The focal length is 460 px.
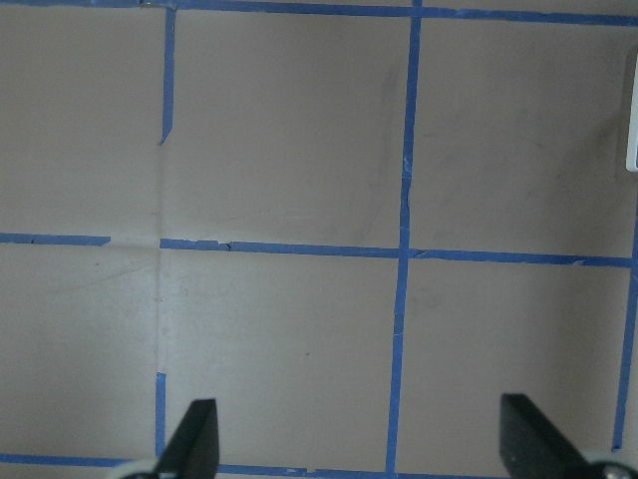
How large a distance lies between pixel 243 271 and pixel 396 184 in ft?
0.59

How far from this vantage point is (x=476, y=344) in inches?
18.92

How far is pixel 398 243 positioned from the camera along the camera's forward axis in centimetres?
47.3

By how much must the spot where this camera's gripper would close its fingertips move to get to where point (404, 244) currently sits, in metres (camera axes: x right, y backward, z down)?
(0.073, -0.313, -0.052)

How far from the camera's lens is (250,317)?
0.48 meters

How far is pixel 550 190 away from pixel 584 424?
25.0 cm

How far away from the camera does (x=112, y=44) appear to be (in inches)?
18.14

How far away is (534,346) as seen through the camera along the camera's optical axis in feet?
1.57

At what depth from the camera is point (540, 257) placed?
1.549ft

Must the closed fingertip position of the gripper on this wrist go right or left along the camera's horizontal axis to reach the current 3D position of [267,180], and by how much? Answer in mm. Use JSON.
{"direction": "left", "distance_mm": 66}

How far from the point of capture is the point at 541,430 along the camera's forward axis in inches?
4.71

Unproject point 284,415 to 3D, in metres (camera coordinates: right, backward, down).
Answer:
(-0.038, -0.489, 0.185)

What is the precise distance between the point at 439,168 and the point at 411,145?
36 mm

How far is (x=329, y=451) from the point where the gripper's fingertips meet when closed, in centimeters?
37.1

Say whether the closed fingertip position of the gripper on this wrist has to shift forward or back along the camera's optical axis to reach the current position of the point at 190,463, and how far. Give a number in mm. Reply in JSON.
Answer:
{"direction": "back", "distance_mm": 44}

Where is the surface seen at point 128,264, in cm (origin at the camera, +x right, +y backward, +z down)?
(-19.9, -47.8, 2.6)

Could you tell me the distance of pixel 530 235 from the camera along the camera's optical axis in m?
0.47

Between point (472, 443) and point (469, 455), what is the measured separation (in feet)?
0.04

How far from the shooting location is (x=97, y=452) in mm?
494

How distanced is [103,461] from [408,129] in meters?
0.47

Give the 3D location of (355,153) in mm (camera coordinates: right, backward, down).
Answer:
(35, -466, -87)

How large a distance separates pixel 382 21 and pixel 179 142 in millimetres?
234
